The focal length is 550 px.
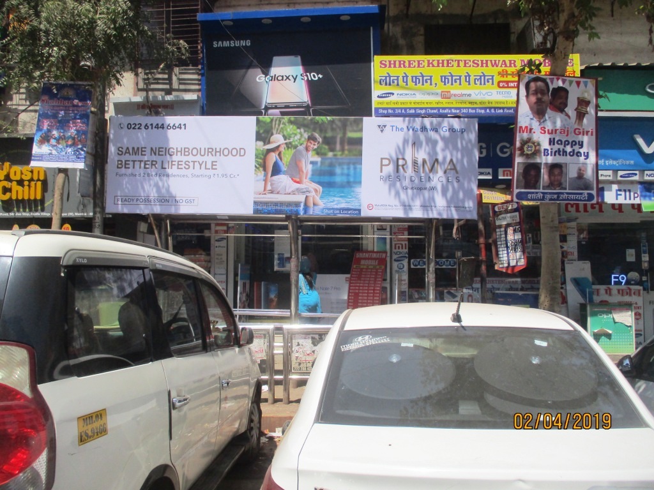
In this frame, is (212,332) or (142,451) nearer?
(142,451)

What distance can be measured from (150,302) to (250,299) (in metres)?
7.65

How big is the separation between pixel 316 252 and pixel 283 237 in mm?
791

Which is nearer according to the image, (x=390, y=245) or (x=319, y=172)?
(x=319, y=172)

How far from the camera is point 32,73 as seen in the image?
7477 millimetres

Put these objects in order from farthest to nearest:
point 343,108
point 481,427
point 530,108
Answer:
point 343,108 > point 530,108 > point 481,427

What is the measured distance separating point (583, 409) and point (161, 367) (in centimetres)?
221

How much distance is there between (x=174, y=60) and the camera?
9773mm

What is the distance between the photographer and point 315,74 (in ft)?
34.3

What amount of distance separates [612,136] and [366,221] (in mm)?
4917

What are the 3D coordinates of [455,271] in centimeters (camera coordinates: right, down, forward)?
(251, 52, 1079)

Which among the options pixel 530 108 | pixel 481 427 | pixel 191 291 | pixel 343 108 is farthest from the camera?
pixel 343 108

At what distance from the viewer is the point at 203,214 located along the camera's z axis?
785 centimetres

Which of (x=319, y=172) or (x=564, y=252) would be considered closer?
(x=319, y=172)

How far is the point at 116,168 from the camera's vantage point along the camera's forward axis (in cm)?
794

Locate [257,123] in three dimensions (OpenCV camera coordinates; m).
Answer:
(-1.01, -1.77, 7.99)

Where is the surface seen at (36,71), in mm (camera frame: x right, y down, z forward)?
(-3953, -2370, 7492)

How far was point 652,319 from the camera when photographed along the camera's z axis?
1077 centimetres

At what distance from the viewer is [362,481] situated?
6.55 ft

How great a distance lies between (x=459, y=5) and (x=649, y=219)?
18.9ft

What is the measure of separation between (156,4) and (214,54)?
5.16 ft

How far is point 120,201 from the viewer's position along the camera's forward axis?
790 cm

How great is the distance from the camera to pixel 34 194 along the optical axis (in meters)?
9.89
